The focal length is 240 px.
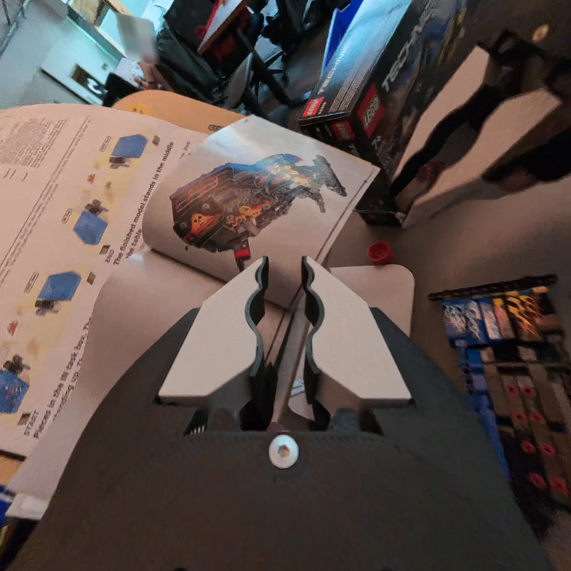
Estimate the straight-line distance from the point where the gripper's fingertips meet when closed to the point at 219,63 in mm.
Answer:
3159

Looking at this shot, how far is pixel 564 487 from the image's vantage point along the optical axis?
13.2cm

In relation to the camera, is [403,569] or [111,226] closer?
[403,569]

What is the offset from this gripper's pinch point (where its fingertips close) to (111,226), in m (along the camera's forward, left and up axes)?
(0.048, 0.145, 0.034)

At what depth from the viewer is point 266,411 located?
0.16m

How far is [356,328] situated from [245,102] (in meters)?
1.06

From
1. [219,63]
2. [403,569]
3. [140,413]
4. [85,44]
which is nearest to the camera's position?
[403,569]

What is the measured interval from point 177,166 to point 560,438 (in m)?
0.31

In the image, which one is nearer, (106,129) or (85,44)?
(106,129)

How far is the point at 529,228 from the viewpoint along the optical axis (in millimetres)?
252

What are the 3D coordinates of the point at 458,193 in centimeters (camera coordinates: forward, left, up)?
(16.0, -11.5, 6.1)

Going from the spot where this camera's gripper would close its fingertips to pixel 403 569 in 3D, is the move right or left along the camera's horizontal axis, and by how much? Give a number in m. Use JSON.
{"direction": "right", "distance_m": 0.018}

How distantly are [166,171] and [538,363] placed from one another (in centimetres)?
31.3

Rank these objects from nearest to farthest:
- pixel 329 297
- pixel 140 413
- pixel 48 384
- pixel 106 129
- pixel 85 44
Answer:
pixel 140 413 < pixel 329 297 < pixel 48 384 < pixel 106 129 < pixel 85 44

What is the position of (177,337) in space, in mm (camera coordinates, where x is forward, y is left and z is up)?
(81, 37, -18)

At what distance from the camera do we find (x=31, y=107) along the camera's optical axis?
233 mm

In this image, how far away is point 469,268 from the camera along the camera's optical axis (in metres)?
0.28

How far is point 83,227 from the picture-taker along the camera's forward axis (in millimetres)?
199

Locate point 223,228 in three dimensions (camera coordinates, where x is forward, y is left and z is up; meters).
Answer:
(0.167, 0.043, 0.040)

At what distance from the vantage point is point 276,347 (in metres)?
0.16

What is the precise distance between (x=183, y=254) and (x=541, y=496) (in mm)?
266

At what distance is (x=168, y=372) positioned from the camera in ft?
0.23

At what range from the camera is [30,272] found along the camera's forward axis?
196 mm

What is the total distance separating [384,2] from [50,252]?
1.228 feet

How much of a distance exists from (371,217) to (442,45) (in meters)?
0.18

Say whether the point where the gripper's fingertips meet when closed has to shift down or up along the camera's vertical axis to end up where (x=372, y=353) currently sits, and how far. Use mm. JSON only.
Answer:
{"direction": "down", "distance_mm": 37}

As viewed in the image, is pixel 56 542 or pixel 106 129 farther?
pixel 106 129
